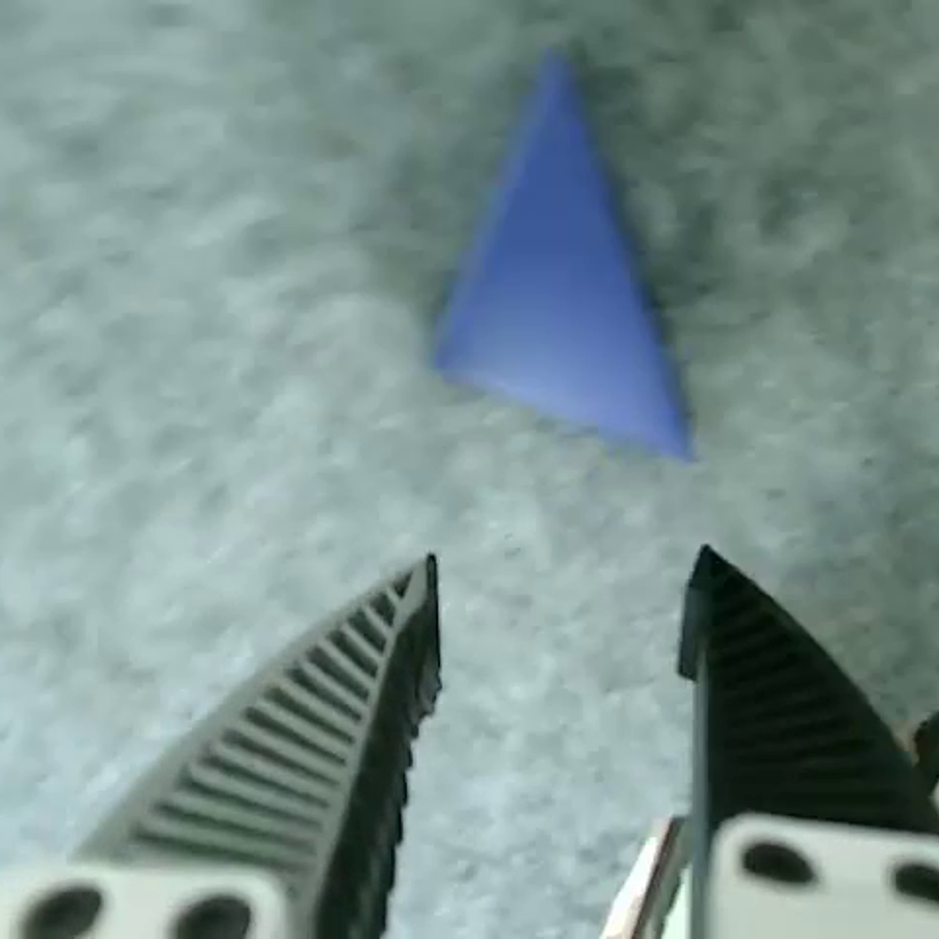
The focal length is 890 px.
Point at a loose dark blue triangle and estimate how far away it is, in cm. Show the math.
Position in the image: (566, 302)
Edge pixels: (444, 316), (627, 254)
Span in the image = √((627 − 444)² + (316 − 254)²) = 193 px
Actual span ≈ 3.0 cm
Distance = focal length × actual span / span in the image = 890 × 3.0 / 193 = 13.8 cm
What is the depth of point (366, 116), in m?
0.123
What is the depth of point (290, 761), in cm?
8.8
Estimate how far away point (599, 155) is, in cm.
12.8
